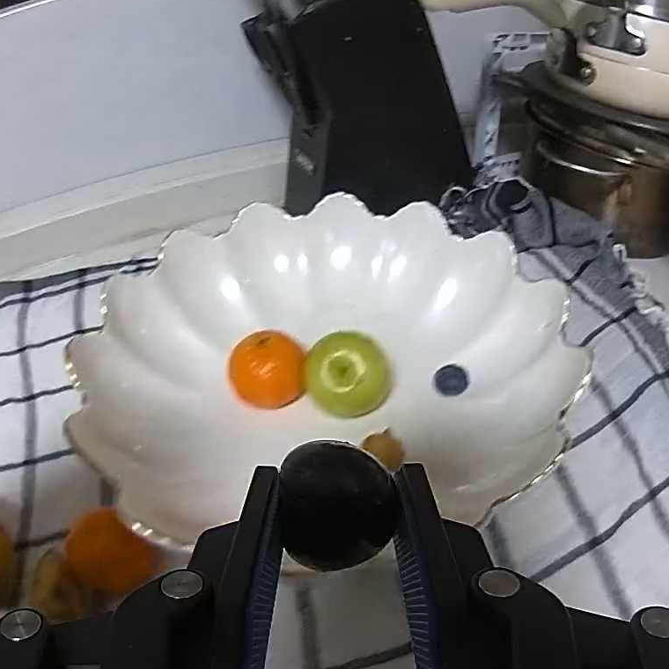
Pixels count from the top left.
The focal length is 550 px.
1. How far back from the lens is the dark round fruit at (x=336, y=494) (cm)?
10.9 cm
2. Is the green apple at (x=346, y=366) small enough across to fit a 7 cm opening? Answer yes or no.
yes
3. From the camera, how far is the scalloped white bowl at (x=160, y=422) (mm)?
310 mm
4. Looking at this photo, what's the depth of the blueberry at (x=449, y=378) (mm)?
327 mm
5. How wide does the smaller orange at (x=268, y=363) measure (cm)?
4.4 cm
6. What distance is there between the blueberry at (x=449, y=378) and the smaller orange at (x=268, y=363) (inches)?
4.3 in
